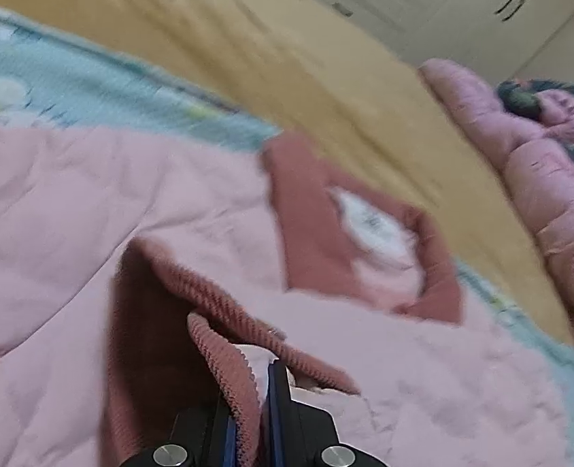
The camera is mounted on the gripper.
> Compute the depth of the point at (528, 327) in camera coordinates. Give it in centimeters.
55.2 cm
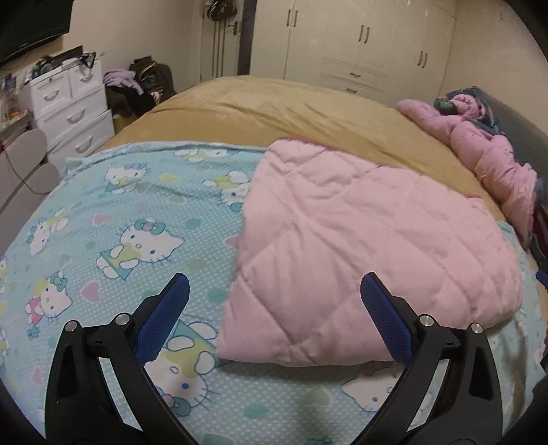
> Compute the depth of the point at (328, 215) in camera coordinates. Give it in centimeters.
19.0 cm
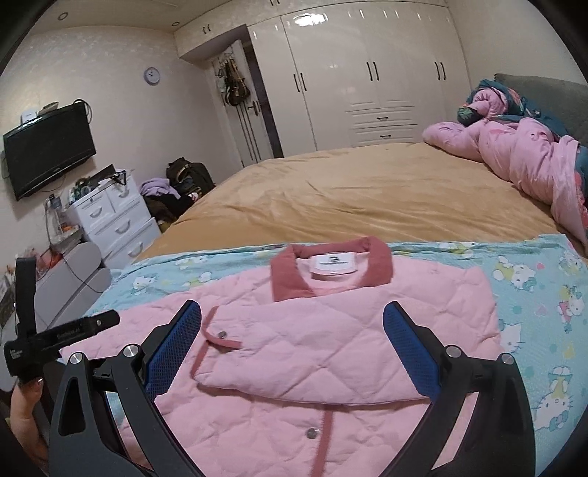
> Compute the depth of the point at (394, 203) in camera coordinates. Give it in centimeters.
63.6 cm
